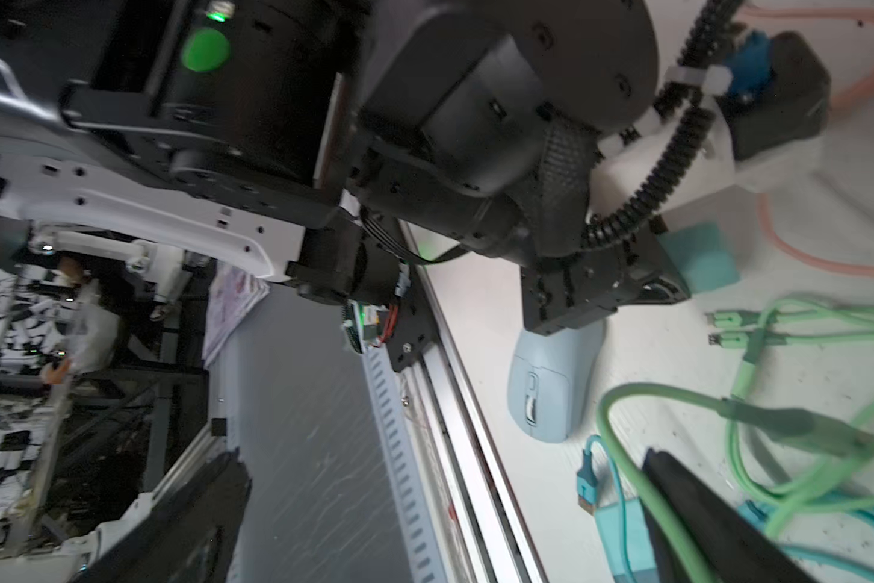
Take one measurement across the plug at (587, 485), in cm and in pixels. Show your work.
Physical size ≈ 4.2 cm
Edge pixels: (587, 450), (587, 512)
Size in the image = 512 - 450 = 62 px
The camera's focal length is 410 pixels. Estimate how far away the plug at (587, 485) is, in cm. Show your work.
Distance = focal length · physical size / size in the image = 410 · 4.2 / 62 = 27.8 cm
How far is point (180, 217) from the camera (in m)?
0.31
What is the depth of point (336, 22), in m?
0.16
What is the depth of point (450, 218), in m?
0.17
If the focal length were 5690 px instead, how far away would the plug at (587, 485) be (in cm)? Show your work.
Distance = focal length · physical size / size in the image = 5690 · 4.2 / 62 = 385.5 cm
